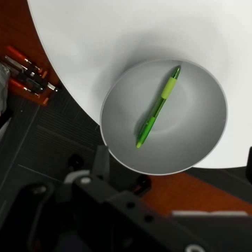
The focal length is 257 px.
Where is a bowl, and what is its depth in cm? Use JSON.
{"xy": [193, 136], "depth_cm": 38.9}
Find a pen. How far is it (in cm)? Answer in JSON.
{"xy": [158, 106], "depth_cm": 36.8}
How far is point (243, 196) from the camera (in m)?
1.377
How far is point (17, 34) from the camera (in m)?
1.040
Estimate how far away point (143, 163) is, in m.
0.374
